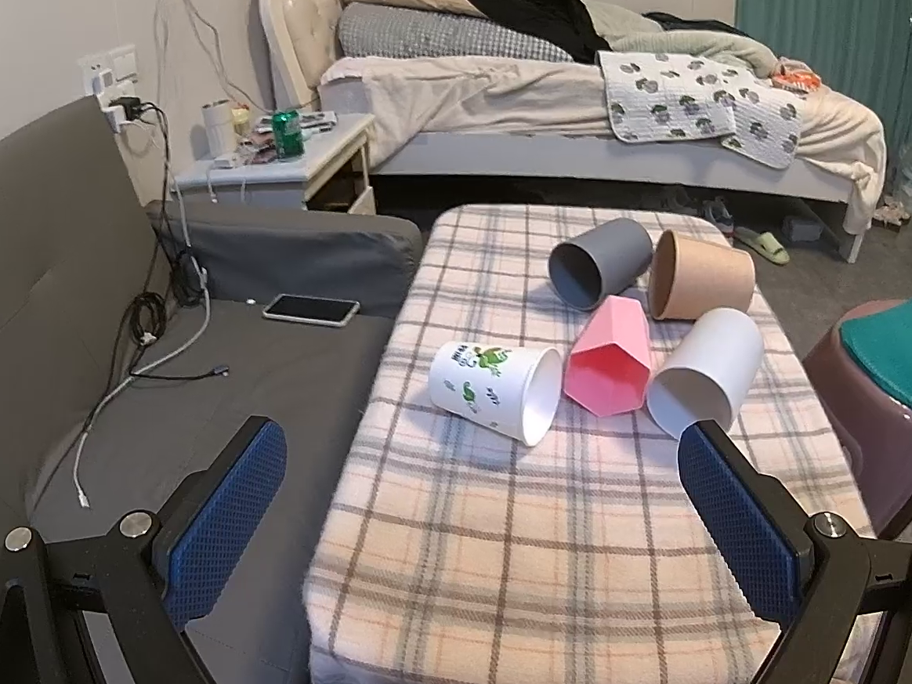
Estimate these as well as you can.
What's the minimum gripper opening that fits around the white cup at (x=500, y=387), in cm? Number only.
6
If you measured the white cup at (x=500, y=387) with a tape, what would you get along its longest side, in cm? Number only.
10
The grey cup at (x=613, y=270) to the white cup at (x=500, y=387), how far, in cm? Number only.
19
